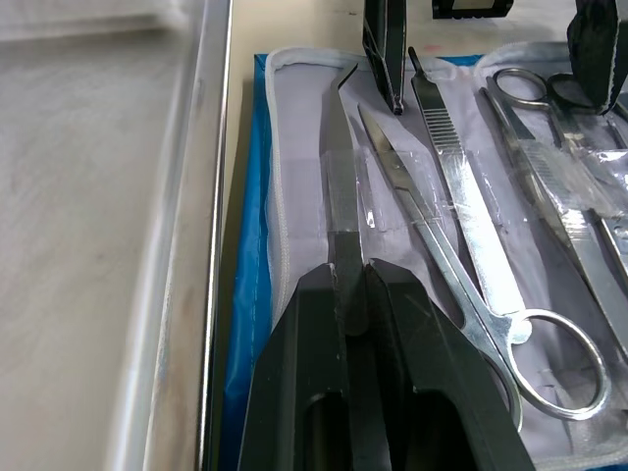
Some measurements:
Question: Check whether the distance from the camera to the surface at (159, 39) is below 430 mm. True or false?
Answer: true

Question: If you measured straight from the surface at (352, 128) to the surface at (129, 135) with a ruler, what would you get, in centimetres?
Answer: around 8.0 cm

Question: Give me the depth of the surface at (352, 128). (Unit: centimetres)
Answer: around 13.6 cm

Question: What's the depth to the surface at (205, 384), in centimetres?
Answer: around 7.7 cm

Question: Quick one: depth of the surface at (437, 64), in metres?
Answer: around 0.156 m

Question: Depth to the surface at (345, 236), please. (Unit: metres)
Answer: around 0.107 m

